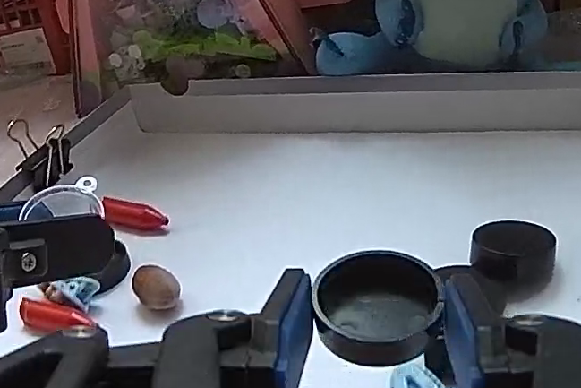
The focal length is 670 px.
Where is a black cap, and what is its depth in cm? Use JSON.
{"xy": [511, 253], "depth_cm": 23.8}
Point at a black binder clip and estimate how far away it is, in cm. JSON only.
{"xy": [49, 164], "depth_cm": 33.2}
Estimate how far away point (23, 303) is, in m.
0.253
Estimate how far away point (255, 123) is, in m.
0.385
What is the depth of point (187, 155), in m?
0.376
